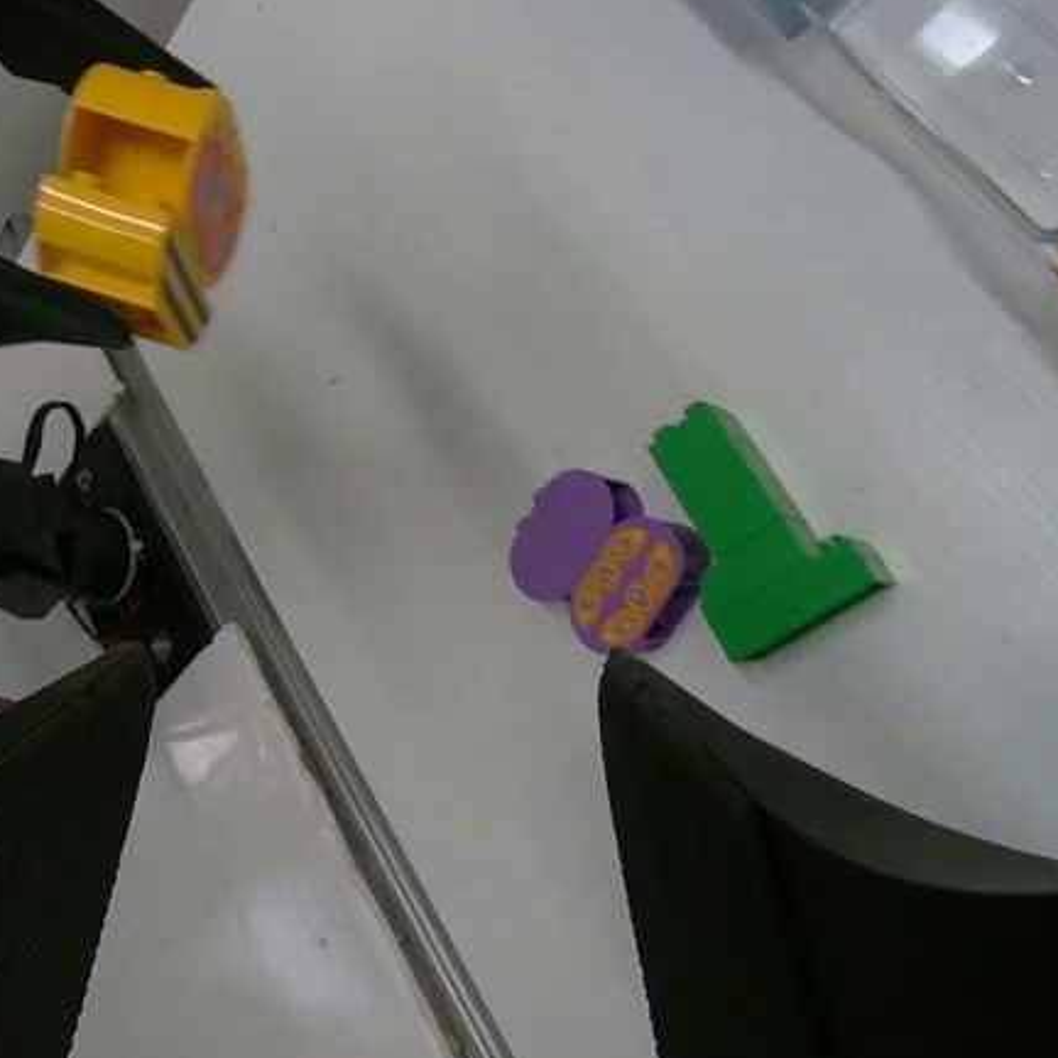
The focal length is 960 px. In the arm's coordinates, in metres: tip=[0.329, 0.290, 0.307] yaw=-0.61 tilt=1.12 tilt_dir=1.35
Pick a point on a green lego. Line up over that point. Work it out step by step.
Green lego: pixel (775, 584)
Where the gripper would land: (858, 663)
Gap right in the image ≈ -0.023 m
Gap up in the image ≈ 0.031 m
Image right, in the arm's axes = (cos(yaw), sin(yaw)) = (cos(-0.61), sin(-0.61)) = (0.820, -0.573)
Image up, in the arm's axes = (-sin(yaw), cos(yaw)) = (0.573, 0.820)
Move = gap right × image right + gap up × image up = -0.023 × (0.820, -0.573) + 0.031 × (0.573, 0.820) = (-0.001, 0.039) m
Target = tip + move = (0.329, 0.290) + (-0.001, 0.039) = (0.328, 0.329) m
Distance to move = √((-0.001)² + 0.039²) = 0.039 m
Lined up before the move (within 0.02 m)? 0.039 ≥ 0.02, so no
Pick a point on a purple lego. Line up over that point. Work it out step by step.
Purple lego: pixel (628, 569)
Where the gripper would land: (858, 663)
Gap right in the image ≈ -0.084 m
Gap up in the image ≈ 0.039 m
Image right, in the arm's axes = (cos(yaw), sin(yaw)) = (cos(-0.61), sin(-0.61)) = (0.820, -0.573)
Image up, in the arm's axes = (-sin(yaw), cos(yaw)) = (0.573, 0.820)
Move = gap right × image right + gap up × image up = -0.084 × (0.820, -0.573) + 0.039 × (0.573, 0.820) = (-0.047, 0.080) m
Target = tip + move = (0.329, 0.290) + (-0.047, 0.080) = (0.282, 0.370) m
Distance to move = √((-0.047)² + 0.080²) = 0.093 m
Lined up before the move (within 0.02 m)? 0.093 ≥ 0.02, so no
